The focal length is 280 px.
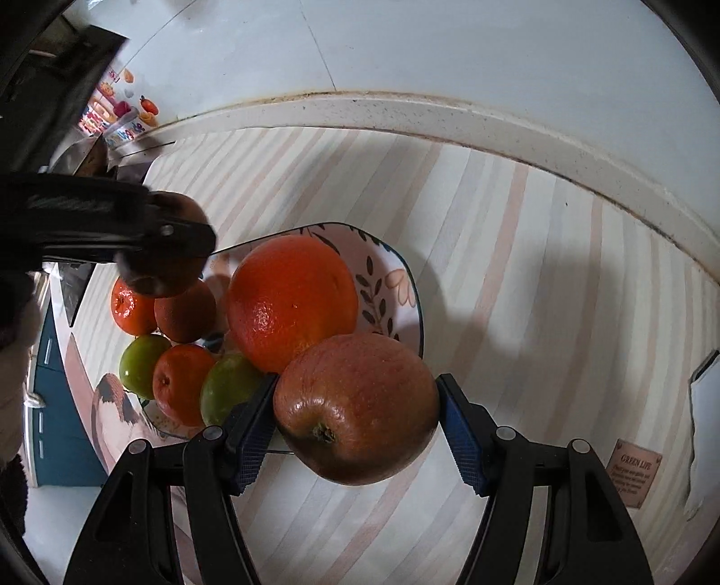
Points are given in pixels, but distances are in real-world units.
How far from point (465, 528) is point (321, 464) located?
13.3 centimetres

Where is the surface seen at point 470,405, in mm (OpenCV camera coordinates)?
(40, 36, 89)

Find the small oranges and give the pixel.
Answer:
(133, 308)

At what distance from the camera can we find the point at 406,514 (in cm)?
14.5

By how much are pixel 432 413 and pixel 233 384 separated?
106mm

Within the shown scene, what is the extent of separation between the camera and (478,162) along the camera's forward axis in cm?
21.4

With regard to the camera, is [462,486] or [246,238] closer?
[462,486]

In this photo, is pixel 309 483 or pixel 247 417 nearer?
pixel 247 417

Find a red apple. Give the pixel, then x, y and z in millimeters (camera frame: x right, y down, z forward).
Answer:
(356, 405), at (-1, 31, 83)

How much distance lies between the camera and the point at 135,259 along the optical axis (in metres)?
0.093

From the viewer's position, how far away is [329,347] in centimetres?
10.0

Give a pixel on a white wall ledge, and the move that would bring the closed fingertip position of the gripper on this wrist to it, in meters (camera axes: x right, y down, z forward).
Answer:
(405, 113), offset (0.045, -0.225, 0.093)

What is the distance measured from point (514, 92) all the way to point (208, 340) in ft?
1.116

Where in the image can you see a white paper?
(704, 432)

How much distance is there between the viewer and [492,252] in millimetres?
187

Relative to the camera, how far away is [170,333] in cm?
18.0

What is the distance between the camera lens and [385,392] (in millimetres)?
86

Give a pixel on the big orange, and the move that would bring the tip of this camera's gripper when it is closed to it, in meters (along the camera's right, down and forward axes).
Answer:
(293, 295), offset (-0.031, -0.041, -0.005)

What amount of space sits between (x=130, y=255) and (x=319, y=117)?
0.275m

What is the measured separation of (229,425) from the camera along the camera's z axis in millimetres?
79

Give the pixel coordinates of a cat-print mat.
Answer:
(113, 405)

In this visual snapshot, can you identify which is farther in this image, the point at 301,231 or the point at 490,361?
the point at 301,231

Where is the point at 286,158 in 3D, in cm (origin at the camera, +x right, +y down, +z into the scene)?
(-8.2, -17.0, 28.0)
